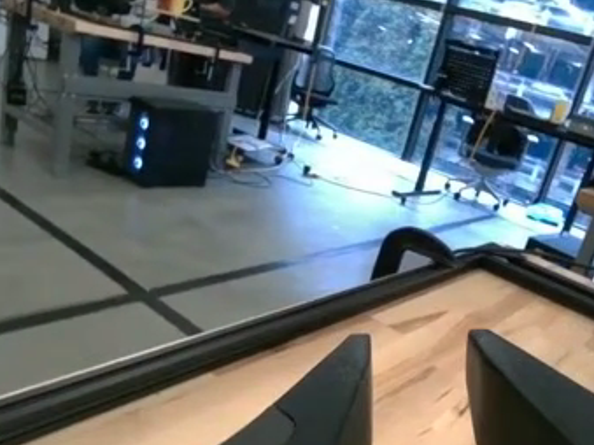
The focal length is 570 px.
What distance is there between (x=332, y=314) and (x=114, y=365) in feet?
0.697

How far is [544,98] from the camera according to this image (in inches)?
168.79

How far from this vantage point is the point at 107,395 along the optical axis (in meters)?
0.363

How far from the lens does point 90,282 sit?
2305mm

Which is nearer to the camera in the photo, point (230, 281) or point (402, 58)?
point (230, 281)

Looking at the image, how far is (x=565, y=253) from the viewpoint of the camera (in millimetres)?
2423

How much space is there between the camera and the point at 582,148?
162.79 inches

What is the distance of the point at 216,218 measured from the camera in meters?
3.330

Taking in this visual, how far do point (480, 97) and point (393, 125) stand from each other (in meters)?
0.975

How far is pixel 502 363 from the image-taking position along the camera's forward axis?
0.276 ft

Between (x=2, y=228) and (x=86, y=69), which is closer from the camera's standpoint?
(x=2, y=228)

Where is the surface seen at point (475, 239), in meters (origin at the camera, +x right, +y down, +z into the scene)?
(1.308, 0.121, 4.032)

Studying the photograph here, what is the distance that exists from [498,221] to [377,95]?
62.46 inches

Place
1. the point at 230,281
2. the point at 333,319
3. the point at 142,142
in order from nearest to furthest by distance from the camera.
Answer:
the point at 333,319 → the point at 230,281 → the point at 142,142

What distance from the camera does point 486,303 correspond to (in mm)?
668

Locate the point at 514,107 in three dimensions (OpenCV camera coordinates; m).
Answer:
(1.734, -0.916, 4.414)

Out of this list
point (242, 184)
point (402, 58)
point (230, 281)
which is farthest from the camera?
point (402, 58)

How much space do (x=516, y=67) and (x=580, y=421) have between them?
4.814m

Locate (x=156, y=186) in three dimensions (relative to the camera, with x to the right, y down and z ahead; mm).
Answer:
(-848, -214, 3638)

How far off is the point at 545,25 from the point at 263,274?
10.189ft

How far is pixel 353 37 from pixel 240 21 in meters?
1.229

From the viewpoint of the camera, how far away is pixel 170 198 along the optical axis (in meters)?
3.480

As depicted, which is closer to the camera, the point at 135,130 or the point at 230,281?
the point at 230,281
